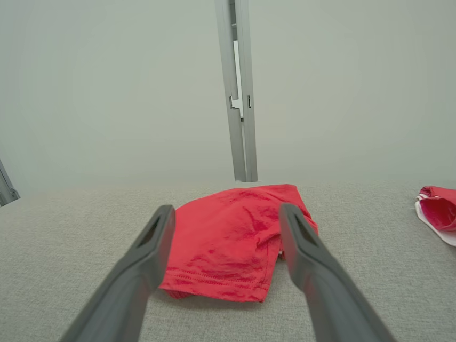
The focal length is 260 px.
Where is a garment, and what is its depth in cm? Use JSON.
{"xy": [228, 243], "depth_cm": 26.3}
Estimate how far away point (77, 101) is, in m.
0.884
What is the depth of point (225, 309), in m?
0.253
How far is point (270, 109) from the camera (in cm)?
73.8
